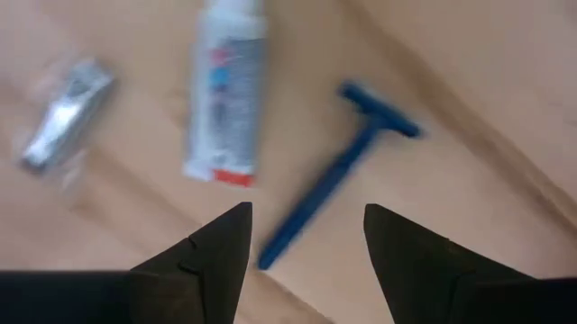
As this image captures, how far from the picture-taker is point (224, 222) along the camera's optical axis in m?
0.085

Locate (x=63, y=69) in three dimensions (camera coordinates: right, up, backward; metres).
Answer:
(-0.108, 0.045, -0.140)

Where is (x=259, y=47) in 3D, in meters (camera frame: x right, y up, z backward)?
(-0.010, 0.044, -0.110)

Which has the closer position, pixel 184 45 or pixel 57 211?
pixel 184 45

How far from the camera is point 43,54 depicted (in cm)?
13.8

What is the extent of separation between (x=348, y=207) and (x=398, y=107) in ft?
0.183

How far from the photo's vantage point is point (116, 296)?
34mm

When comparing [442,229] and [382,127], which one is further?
[442,229]

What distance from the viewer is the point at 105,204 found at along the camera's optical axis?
17.2cm

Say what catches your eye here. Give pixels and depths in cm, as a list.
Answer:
- silvery tube (63,118): 14.1 cm
- toothpaste tube (226,90): 12.0 cm
- dark blue razor (338,171): 13.7 cm

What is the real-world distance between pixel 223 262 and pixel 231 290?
14 millimetres

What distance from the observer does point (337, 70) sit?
0.408ft

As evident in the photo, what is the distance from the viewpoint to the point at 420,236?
77mm

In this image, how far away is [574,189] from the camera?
13.2 centimetres

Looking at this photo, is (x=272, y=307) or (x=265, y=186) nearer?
(x=265, y=186)

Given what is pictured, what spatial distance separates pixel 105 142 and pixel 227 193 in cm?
6.9

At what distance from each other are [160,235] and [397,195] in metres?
0.138

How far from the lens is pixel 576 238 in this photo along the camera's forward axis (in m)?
0.142
